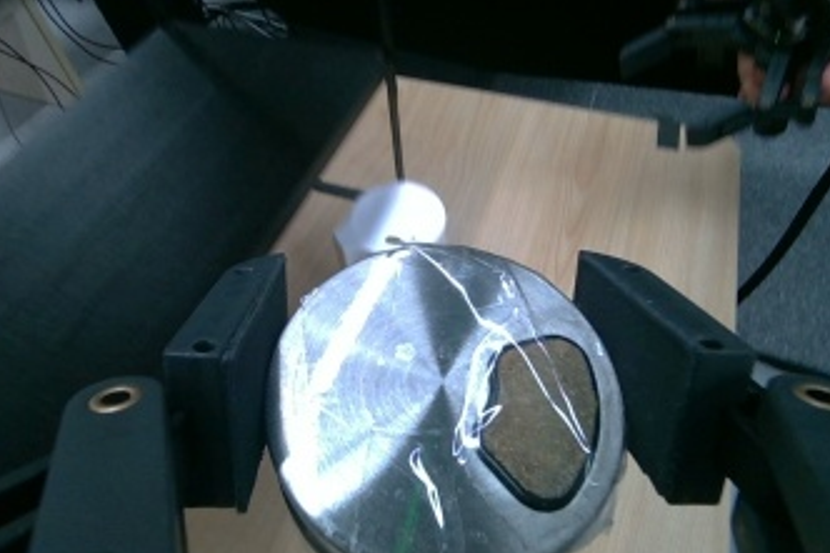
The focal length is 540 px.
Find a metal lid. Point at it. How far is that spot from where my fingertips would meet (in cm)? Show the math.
Where the fingertips would meet: pixel (424, 291), depth ≈ 11.2 cm
Metal lid: pixel (446, 434), depth ≈ 7.4 cm
Ahead = object depth - fingertip depth = 7.4 - 11.2 = -3.8 cm
Right of the fingertips ≈ -0.1 cm
Down from the fingertips ≈ 1.7 cm
Straight-line distance = √(ahead² + right² + down²) = √((-3.8)² + (-0.1)² + 1.7²) = 4.2 cm
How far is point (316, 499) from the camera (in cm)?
7.2
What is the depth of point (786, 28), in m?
0.461
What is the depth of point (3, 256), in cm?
35.4
